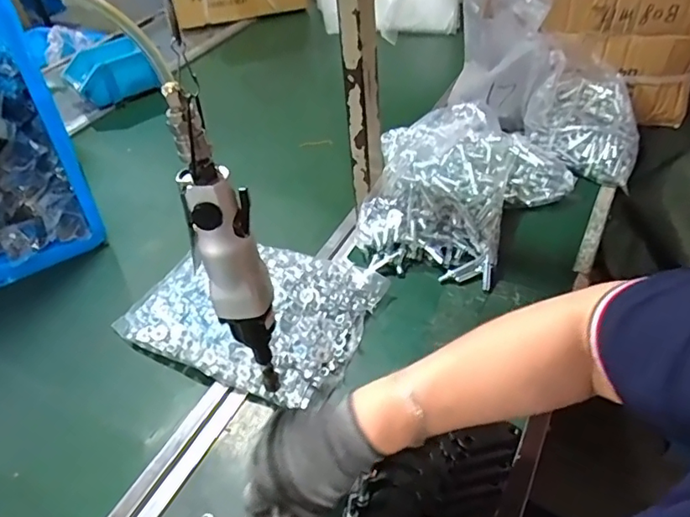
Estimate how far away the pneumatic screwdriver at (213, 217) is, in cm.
44.4
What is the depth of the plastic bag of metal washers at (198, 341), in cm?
63.5
